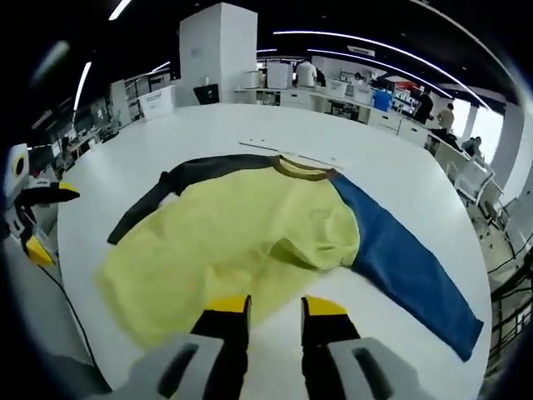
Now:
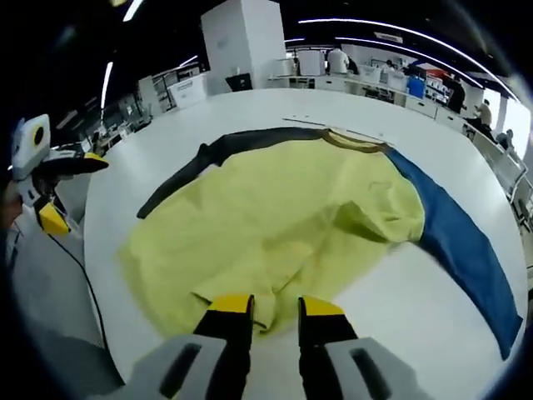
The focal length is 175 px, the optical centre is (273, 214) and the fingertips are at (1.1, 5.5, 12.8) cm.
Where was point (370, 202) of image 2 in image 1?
[307, 232]
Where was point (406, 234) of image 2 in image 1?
[339, 261]
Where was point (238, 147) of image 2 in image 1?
[195, 176]
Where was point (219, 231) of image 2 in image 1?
[178, 260]
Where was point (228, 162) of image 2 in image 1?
[185, 193]
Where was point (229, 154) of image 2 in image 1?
[187, 184]
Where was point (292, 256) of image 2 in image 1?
[235, 282]
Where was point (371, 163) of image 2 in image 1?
[316, 191]
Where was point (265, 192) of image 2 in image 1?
[215, 224]
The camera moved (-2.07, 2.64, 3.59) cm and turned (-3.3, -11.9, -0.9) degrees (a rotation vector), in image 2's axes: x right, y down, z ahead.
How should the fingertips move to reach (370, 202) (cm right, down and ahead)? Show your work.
In image 1: (307, 232)
Lens distortion: too large to triangulate
Depth by eye ≈ 18.2 cm
Right of the camera ≈ 11.3 cm
Down from the camera ≈ -1.3 cm
From the fingertips = (right, down, depth) - fingertips = (11.3, -1.3, 18.2) - (1.1, 5.5, 12.8) = (10.2, -6.8, 5.4) cm
Is that point where the fingertips would close? no
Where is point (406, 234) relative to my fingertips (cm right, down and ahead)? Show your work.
In image 1: (339, 261)
Lens distortion: too large to triangulate
Depth by eye ≈ 14.0 cm
Right of the camera ≈ 13.6 cm
Down from the camera ≈ 2.1 cm
From the fingertips = (right, down, depth) - fingertips = (13.6, 2.1, 14.0) - (1.1, 5.5, 12.8) = (12.5, -3.4, 1.2) cm
Is that point where the fingertips would close? no
